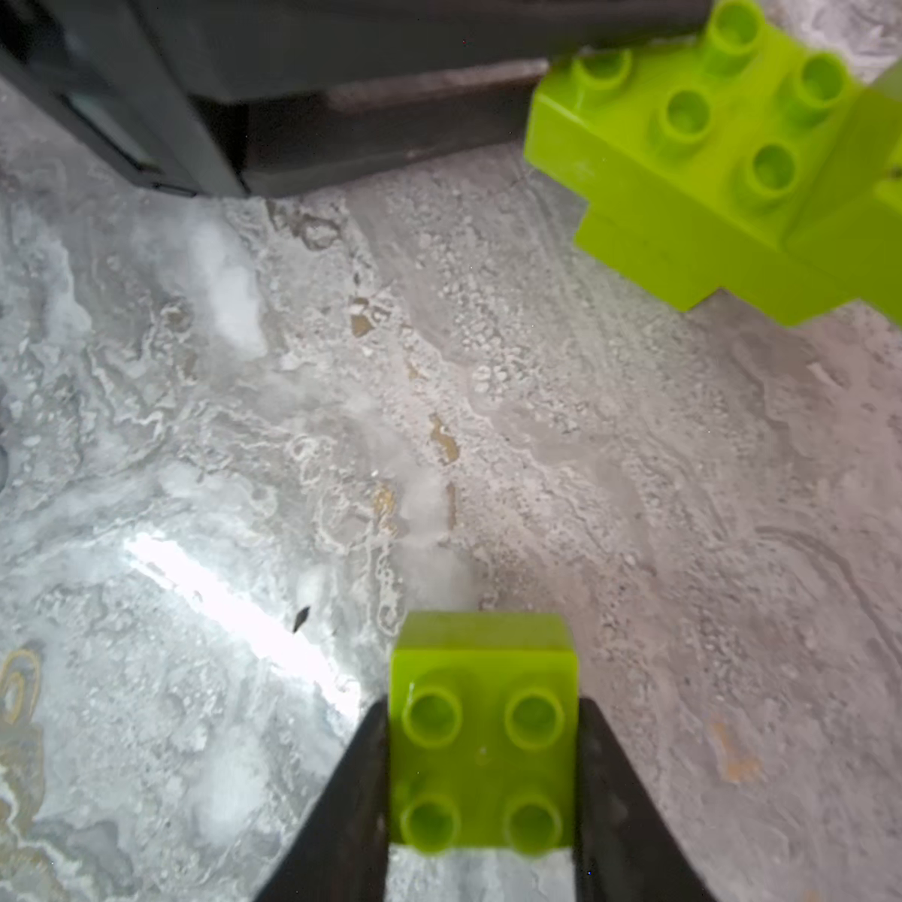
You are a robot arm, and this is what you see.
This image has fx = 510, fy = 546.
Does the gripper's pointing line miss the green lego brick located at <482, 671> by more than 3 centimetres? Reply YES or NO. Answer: NO.
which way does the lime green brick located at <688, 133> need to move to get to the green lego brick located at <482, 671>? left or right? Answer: Left.
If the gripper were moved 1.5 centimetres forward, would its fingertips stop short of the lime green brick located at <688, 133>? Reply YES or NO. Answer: YES.
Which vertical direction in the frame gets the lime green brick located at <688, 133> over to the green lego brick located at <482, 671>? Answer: Down.
